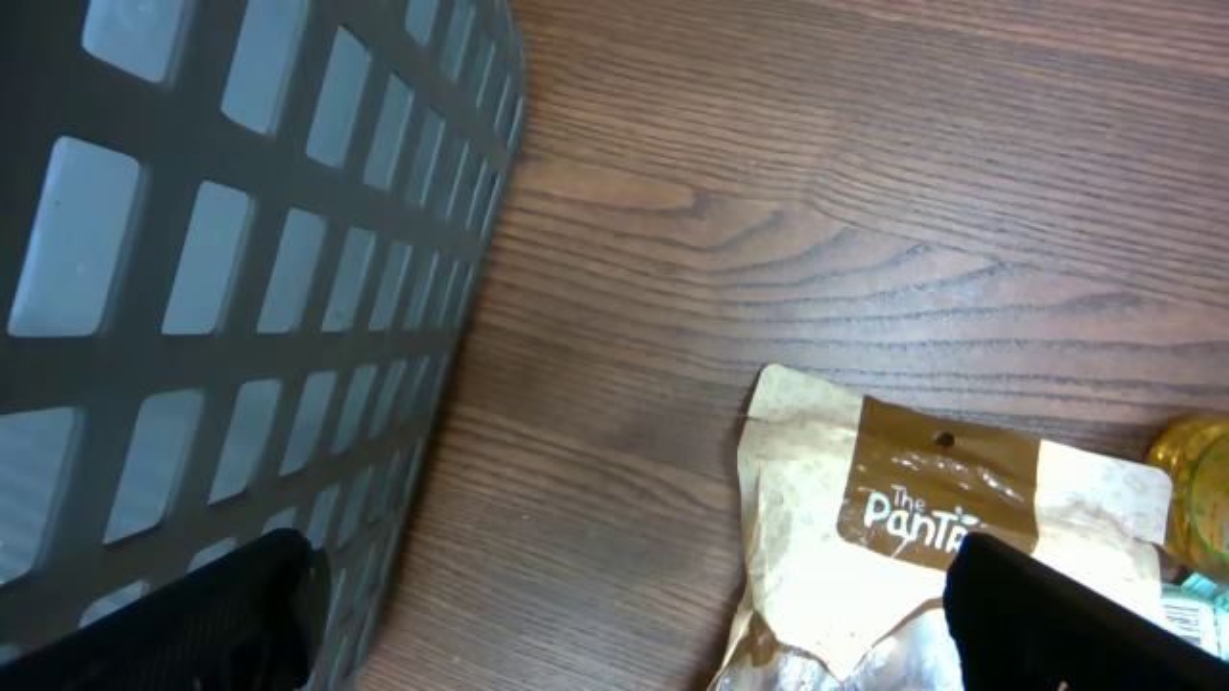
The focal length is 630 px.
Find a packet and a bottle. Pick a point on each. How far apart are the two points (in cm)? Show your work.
Packet: pixel (872, 480), depth ≈ 24.1 cm
Bottle: pixel (1187, 452), depth ≈ 23.0 cm
Difference across the image ≈ 11.4 cm
Depth difference = 24.1 - 23.0 = 1.1 cm
Total distance = √(difference across the image² + depth difference²) = √(11.4² + 1.1²) = 11.5 cm
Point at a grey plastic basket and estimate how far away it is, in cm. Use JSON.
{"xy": [258, 146], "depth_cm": 12.1}
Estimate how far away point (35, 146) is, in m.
0.08
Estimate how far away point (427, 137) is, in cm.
18.7
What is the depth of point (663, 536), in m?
0.28
